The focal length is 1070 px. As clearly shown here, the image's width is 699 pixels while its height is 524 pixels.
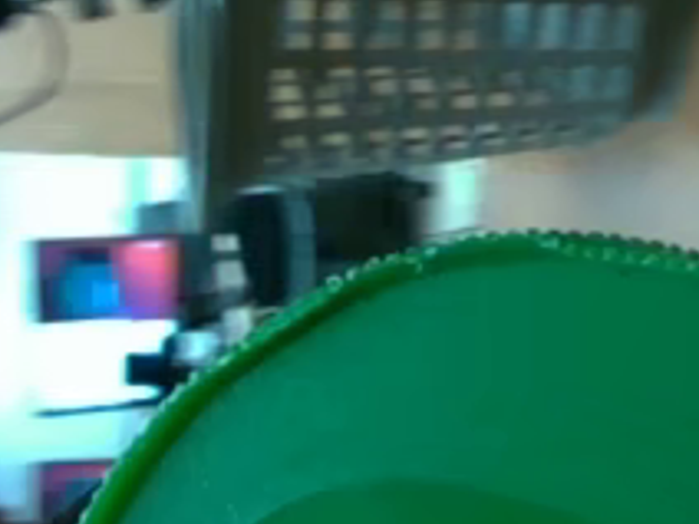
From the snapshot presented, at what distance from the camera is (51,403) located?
10.832 ft

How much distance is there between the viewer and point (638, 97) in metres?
0.597

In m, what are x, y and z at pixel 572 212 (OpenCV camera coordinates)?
(0.165, -0.036, 0.777)

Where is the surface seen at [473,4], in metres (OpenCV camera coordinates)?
(0.063, -0.131, 0.535)

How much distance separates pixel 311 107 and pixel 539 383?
1.592 ft

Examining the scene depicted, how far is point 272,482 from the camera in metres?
0.072

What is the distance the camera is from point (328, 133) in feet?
1.824

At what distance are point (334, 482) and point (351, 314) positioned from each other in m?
0.010

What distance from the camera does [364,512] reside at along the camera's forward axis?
70 mm

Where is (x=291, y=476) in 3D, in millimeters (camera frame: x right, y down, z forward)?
(-3, 13, 72)

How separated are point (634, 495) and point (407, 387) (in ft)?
0.052

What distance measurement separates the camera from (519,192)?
888 mm

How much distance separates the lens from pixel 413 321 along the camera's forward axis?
71mm

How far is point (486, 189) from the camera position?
98.3 cm

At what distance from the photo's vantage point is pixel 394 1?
52.3 centimetres
